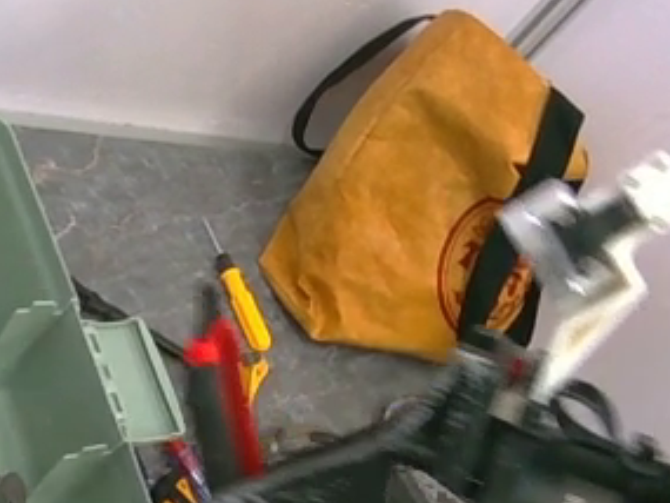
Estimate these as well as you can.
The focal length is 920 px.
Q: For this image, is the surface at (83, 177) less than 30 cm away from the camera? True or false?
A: false
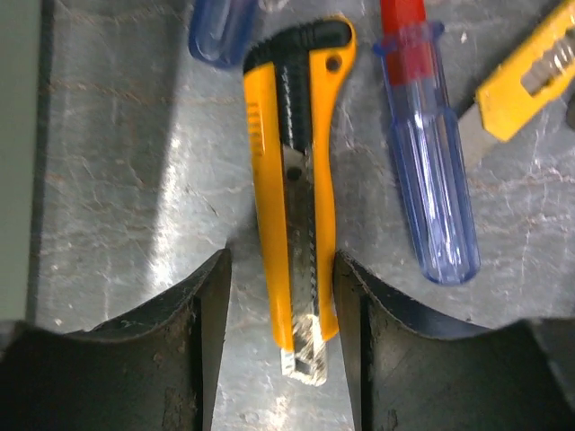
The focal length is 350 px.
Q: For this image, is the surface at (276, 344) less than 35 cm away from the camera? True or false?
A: true
